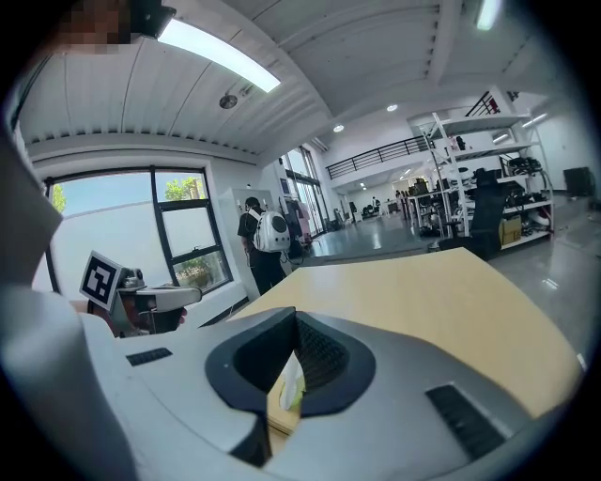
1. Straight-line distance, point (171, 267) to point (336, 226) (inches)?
179.6 inches
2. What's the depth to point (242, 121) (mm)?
1695 millimeters
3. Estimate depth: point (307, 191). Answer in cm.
463.9 centimeters
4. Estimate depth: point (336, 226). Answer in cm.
481.1 centimeters
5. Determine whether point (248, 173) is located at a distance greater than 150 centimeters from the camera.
Yes
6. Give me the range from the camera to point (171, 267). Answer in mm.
1619 millimeters
